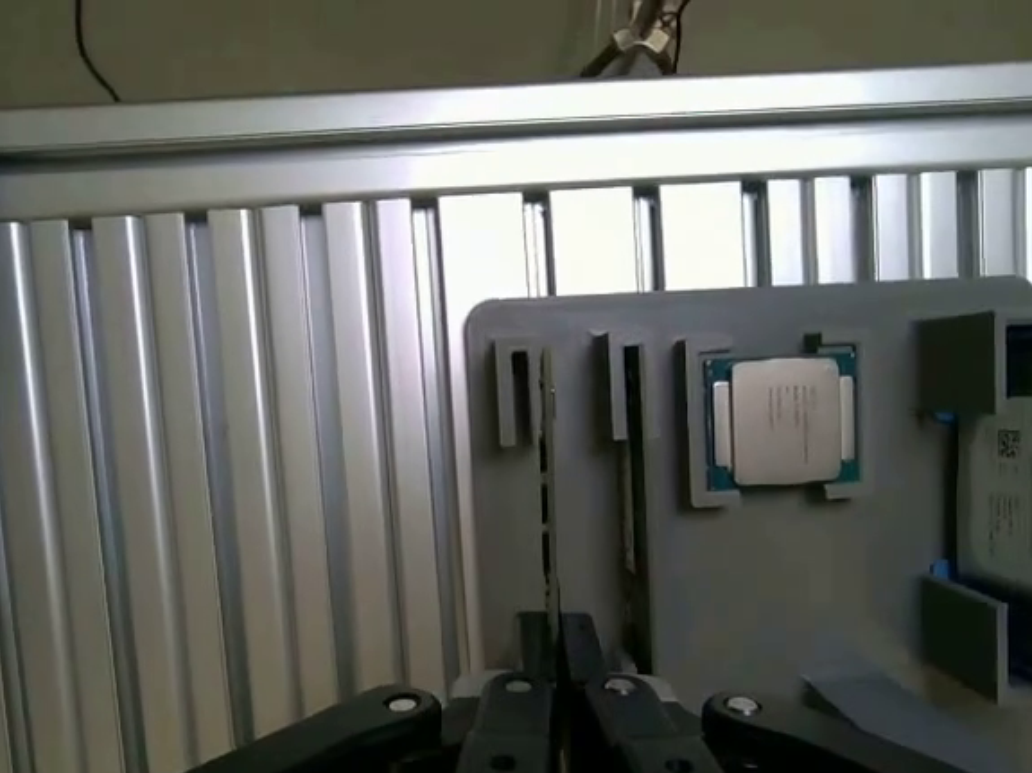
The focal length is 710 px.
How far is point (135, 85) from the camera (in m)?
1.06
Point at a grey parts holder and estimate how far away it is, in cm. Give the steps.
Position in the image: (788, 573)
Opposite edges: (475, 506), (948, 485)
Apparent size = √((948 − 475)² + (506 − 485)²) = 473 px
Physical size ≈ 17.2 cm
Distance = focal length × physical size / apparent size = 710 × 17.2 / 473 = 25.8 cm
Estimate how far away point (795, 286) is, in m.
0.25
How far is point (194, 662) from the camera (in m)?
0.25
